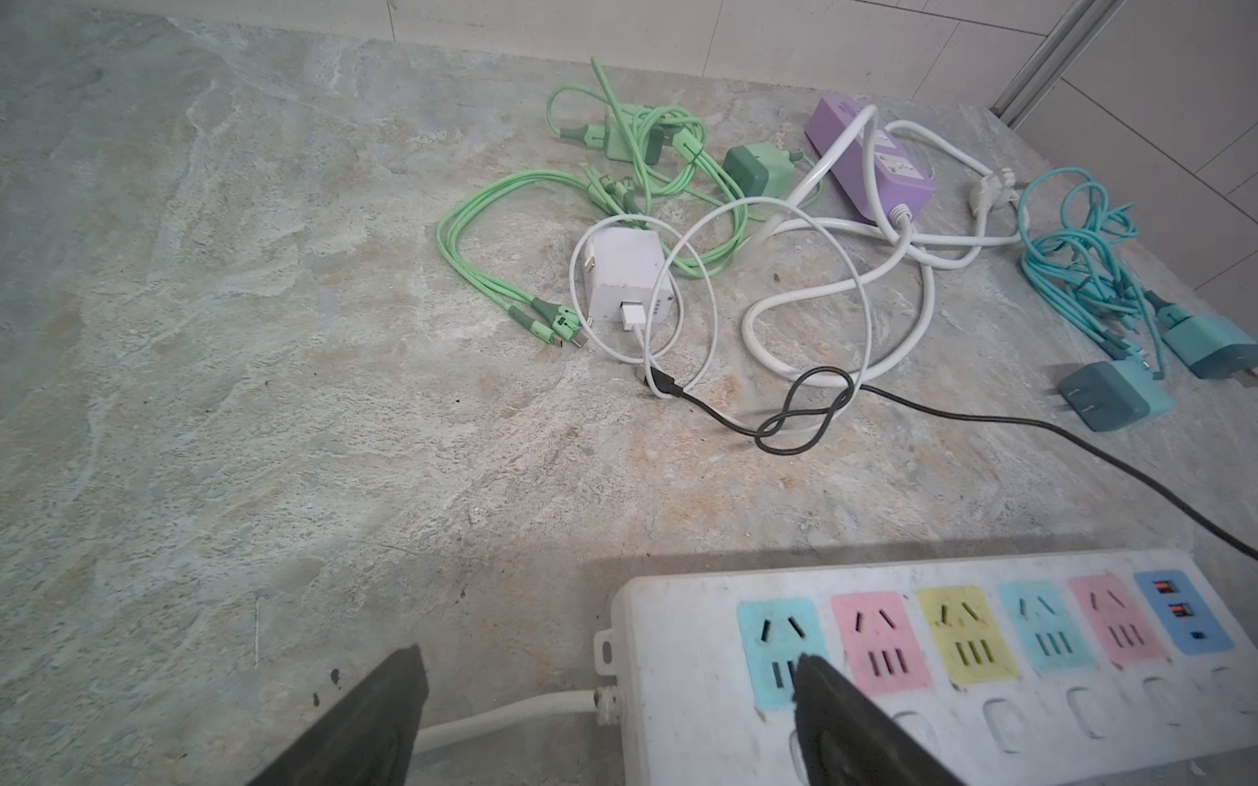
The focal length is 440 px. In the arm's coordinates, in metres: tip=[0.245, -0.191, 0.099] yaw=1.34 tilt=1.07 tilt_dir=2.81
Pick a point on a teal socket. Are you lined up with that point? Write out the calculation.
Teal socket: pixel (775, 633)
Going straight down, the gripper lands at: (561, 702)
Error right in the image ≈ 0.079 m
Error up in the image ≈ 0.020 m
Image right, in the arm's axes = (cos(yaw), sin(yaw)) = (cos(1.34), sin(1.34)) = (0.229, 0.973)
Image up, in the arm's axes = (-sin(yaw), cos(yaw)) = (-0.973, 0.229)
Move = error right × image right + error up × image up = 0.079 × (0.229, 0.973) + 0.020 × (-0.973, 0.229) = (-0.001, 0.081) m
Target = tip + move = (0.245, -0.191) + (-0.001, 0.081) = (0.244, -0.110) m
Distance to move = √((-0.001)² + 0.081²) = 0.081 m
Lined up (within 0.02 m)? 0.081 ≥ 0.02, so no
